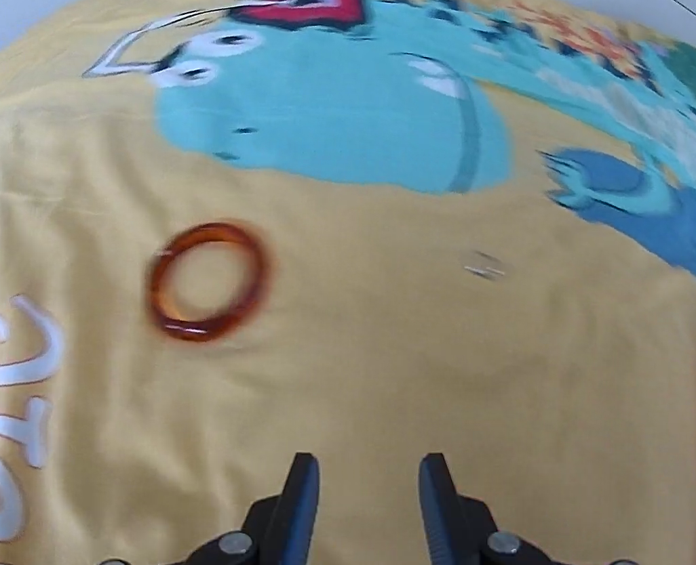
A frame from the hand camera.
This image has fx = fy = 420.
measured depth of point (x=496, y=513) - 172 millimeters
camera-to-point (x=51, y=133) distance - 302 millimeters
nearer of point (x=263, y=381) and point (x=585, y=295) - point (x=263, y=381)
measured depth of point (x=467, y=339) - 226 millimeters
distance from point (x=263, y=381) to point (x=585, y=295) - 215 millimeters
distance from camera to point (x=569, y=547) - 162 millimeters
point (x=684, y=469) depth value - 184 millimeters
